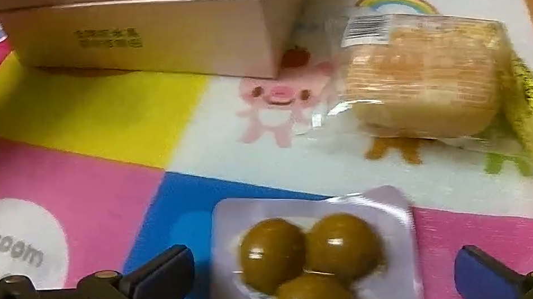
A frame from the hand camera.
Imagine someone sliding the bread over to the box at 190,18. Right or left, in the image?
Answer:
Left
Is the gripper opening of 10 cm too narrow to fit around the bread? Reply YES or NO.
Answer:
NO
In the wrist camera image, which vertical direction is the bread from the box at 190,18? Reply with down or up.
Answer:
Down
